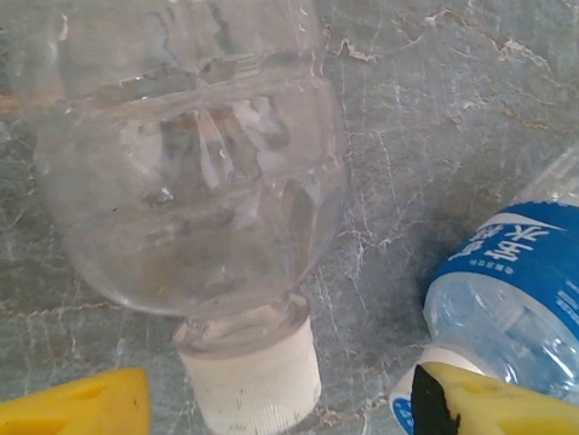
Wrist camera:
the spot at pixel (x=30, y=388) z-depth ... 11 centimeters
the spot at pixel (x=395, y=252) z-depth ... 18 centimeters
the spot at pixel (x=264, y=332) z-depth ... 10 centimeters
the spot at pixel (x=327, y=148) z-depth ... 9 centimeters
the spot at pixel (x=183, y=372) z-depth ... 14 centimeters
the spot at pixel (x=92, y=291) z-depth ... 12 centimeters
